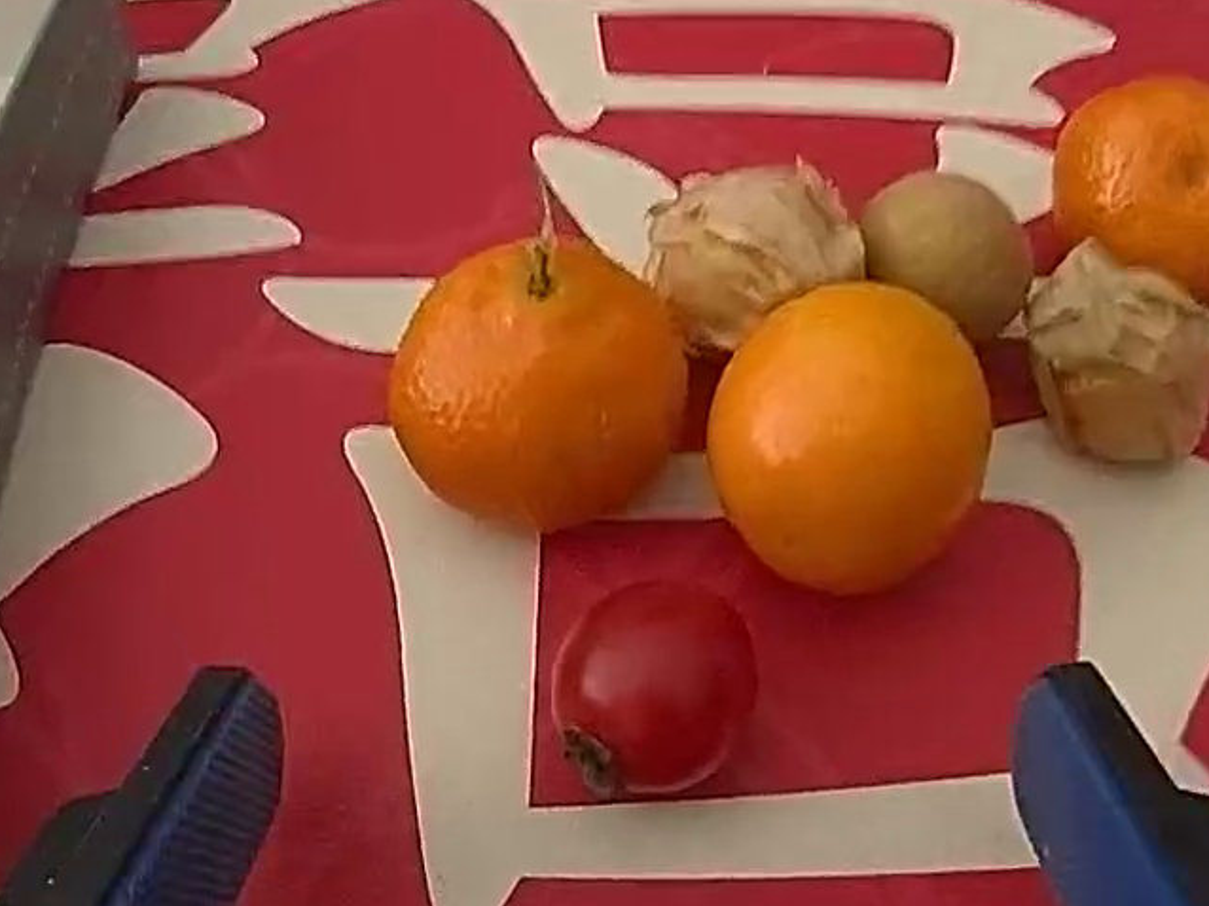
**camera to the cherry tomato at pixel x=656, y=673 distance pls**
11.6 cm

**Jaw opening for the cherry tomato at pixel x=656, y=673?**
2.1 cm

